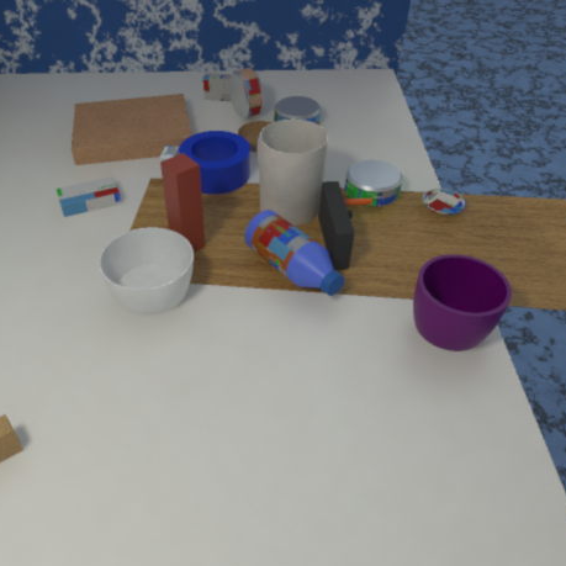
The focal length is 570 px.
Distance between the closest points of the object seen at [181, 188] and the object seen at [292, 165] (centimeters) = 11.0
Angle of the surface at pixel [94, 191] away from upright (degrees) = 88
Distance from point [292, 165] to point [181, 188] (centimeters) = 15.9
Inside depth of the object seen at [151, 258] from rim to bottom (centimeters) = 5.4
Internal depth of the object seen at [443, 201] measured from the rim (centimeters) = 0.9
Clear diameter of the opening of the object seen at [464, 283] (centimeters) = 9.2
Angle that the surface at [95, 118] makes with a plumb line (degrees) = 90
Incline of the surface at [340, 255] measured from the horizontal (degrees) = 90
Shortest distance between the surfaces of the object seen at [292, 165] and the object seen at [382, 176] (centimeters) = 4.7
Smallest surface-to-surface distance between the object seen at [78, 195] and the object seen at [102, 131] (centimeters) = 7.9
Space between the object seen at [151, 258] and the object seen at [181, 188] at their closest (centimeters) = 1.6
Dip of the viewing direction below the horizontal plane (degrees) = 44
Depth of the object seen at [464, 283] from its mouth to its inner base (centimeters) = 6.5
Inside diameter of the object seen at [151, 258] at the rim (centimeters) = 11.5
